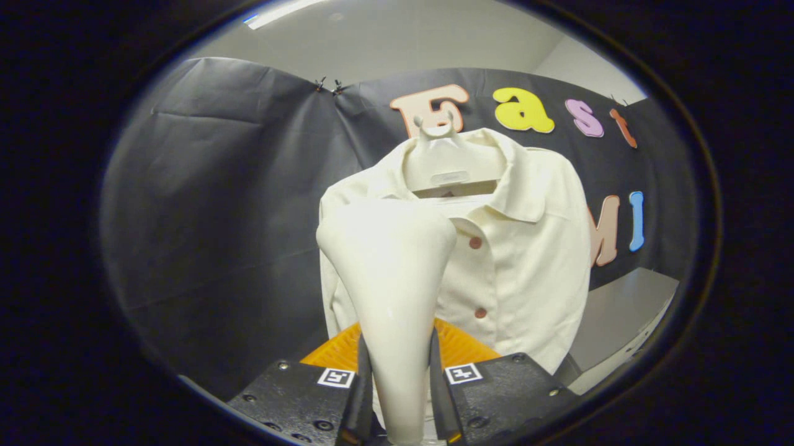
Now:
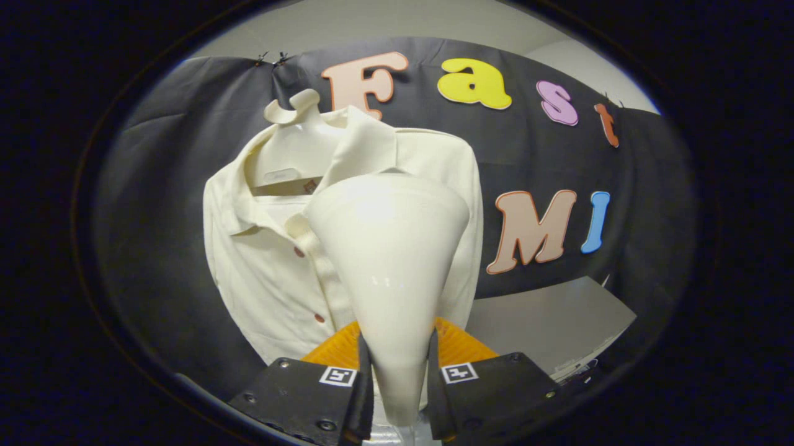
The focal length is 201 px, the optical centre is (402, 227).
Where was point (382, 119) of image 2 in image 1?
hidden
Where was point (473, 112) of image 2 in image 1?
[529, 137]
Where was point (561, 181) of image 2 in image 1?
[605, 189]
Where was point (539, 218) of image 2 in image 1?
[596, 224]
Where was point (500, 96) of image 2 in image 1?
[545, 121]
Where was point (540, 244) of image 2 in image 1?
[599, 249]
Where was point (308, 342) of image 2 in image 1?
hidden
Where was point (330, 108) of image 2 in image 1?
[411, 136]
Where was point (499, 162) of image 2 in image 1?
hidden
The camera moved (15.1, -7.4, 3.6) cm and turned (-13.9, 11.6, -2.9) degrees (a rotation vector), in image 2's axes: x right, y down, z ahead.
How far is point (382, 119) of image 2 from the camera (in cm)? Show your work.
Match in image 1: hidden, so can't triangulate
Depth ≈ 46.9 cm
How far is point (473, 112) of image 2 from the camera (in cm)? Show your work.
Match in image 1: (529, 137)
Lens distortion: too large to triangulate
Depth ≈ 45.7 cm
